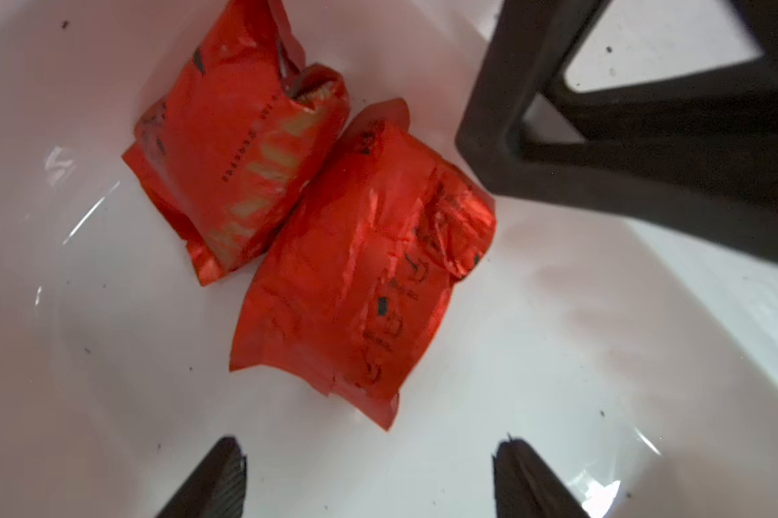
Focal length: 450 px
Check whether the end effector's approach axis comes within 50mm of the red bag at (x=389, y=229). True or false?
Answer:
True
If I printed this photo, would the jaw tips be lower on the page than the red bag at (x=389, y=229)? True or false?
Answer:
True.
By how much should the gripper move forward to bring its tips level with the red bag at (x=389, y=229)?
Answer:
33mm.
